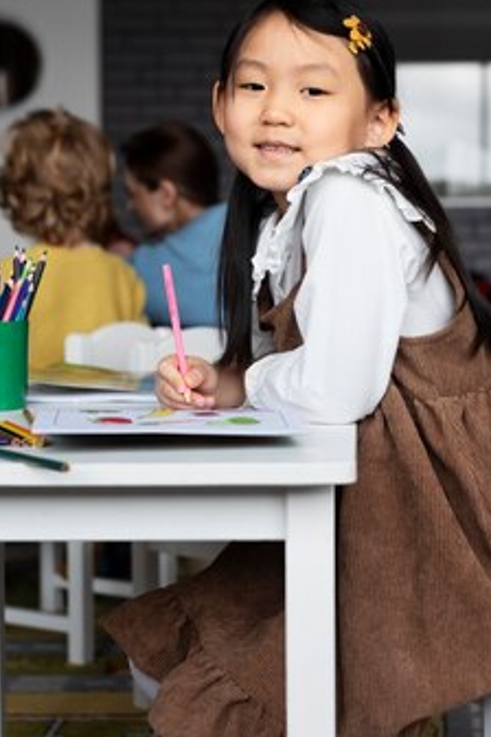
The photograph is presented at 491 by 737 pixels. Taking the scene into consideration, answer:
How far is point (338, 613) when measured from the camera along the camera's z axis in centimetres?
135

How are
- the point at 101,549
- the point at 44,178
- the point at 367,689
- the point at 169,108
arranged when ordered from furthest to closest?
the point at 169,108, the point at 101,549, the point at 44,178, the point at 367,689

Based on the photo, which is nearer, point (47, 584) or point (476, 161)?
point (47, 584)

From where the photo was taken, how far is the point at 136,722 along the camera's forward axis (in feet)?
7.53

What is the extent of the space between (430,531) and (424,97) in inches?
203

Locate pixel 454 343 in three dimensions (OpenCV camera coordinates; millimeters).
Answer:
(205, -25, 1450)

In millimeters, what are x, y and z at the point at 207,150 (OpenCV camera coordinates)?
(-90, -513, 3515)

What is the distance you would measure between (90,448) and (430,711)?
0.40m

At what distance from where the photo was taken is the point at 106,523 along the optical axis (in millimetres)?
1157

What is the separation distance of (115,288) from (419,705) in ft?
5.38

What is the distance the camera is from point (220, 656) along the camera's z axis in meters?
1.36

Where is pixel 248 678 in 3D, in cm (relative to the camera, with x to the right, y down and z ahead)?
(0, 28, 134)

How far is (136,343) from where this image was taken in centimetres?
221

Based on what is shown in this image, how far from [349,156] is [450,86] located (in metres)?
5.04

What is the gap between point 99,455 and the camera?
1.14 metres

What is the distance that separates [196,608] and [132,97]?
4986mm

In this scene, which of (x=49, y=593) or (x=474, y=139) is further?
(x=474, y=139)

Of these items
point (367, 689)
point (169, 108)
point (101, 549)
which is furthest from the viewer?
point (169, 108)

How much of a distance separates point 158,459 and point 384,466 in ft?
1.01

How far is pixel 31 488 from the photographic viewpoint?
1152mm

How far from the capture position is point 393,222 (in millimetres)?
1380

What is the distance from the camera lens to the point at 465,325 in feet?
4.80

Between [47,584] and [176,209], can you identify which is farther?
[176,209]
